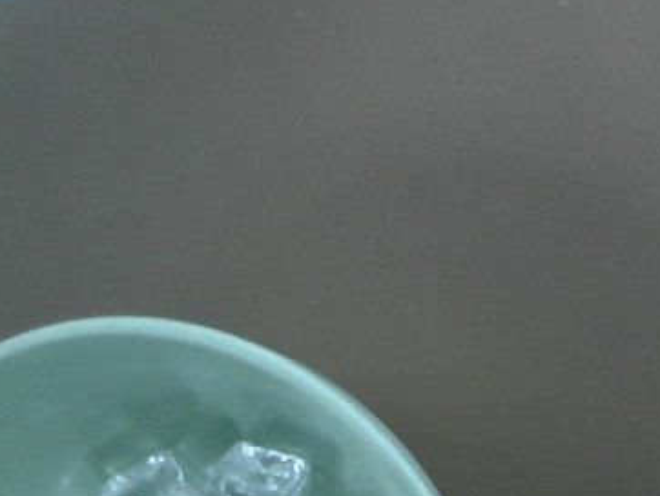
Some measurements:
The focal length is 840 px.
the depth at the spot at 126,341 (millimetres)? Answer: That's 156 mm.
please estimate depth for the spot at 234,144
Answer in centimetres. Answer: Close to 21.2 cm.
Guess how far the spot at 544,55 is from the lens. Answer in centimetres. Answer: Somewhere near 19.1 cm.
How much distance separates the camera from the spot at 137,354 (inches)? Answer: 6.3 in, roughly.
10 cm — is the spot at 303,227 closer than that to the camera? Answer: No
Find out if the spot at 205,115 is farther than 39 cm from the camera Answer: No
